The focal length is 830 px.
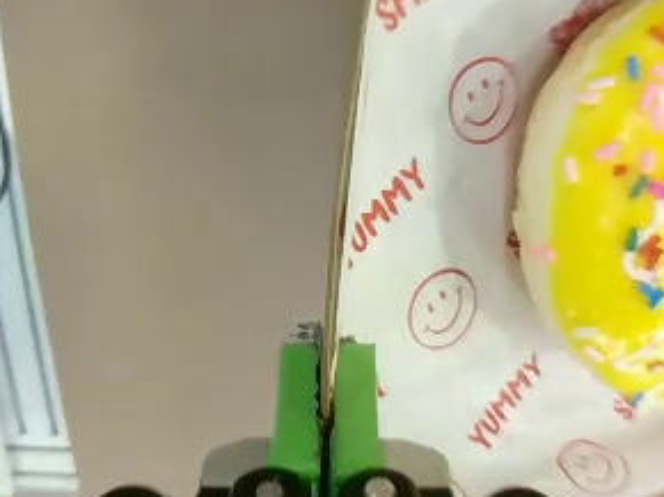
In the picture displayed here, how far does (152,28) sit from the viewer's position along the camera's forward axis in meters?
0.39

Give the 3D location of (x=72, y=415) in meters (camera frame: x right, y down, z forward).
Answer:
(-0.157, 0.104, 0.484)

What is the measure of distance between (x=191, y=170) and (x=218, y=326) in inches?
3.64

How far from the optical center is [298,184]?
16.74 inches

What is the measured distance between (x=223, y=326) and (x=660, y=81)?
13.75 inches

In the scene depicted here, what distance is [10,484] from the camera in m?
0.68

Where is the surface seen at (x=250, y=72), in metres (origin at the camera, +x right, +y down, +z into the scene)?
(-0.040, -0.086, 0.400)

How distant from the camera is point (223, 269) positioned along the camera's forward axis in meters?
0.44

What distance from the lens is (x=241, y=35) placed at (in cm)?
39.2

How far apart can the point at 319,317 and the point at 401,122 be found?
30.6cm

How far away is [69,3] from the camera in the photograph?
1.253 ft

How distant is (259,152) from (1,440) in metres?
0.41

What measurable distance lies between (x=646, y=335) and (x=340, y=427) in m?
0.07

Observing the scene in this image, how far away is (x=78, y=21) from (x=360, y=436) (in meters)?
0.33

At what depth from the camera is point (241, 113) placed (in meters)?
0.41

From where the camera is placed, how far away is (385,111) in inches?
6.20

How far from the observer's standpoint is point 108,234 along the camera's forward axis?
435 mm

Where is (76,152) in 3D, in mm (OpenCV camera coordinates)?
(-132, -49, 415)
